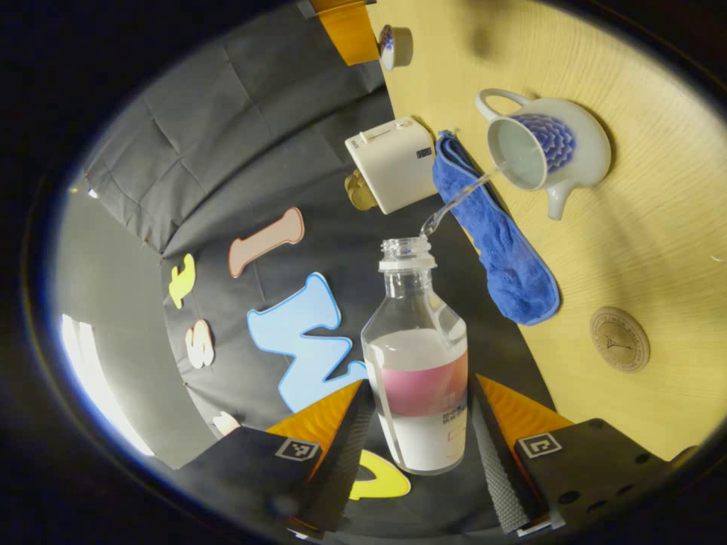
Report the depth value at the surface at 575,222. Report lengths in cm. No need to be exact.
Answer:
About 17 cm.
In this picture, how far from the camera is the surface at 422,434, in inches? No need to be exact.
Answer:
Depth: 4 in.
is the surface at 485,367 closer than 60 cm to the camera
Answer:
yes
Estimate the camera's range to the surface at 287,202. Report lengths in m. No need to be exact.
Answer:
0.54 m or so.
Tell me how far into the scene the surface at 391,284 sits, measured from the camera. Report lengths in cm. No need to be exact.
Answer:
Maybe 12 cm.
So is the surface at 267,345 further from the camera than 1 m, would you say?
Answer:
no
